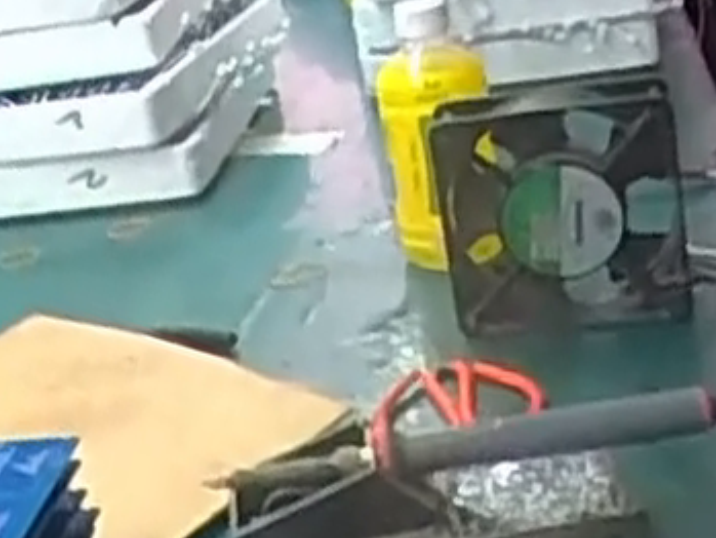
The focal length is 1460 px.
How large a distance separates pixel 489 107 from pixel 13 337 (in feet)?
0.999

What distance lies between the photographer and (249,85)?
3.837ft

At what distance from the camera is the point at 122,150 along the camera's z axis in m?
1.056

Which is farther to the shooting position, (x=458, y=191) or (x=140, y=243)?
(x=140, y=243)

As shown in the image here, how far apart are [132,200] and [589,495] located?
570 mm

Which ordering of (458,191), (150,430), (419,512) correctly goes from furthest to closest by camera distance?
(458,191) > (150,430) > (419,512)

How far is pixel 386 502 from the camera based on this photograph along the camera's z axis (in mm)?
585

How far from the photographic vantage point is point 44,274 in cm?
101.8

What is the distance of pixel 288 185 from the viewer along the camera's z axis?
112.3 cm

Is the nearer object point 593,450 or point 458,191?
point 593,450

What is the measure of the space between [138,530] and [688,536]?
0.754 feet

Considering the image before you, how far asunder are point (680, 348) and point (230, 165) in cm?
47.6

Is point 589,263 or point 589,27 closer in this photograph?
point 589,263

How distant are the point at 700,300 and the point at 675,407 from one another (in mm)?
175

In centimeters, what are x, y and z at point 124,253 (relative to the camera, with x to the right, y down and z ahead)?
(-16.6, -1.1, 103.1)

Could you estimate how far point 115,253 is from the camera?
1034 mm

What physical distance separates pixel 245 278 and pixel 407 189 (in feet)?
0.605

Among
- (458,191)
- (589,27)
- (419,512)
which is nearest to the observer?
(419,512)

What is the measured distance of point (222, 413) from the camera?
2.318ft

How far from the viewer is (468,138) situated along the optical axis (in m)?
0.746

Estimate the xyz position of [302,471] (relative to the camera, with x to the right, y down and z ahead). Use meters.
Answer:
(-0.023, 0.082, 0.601)

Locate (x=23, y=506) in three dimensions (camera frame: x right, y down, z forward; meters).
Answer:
(-0.122, 0.087, 0.535)

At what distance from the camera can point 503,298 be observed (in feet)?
2.598
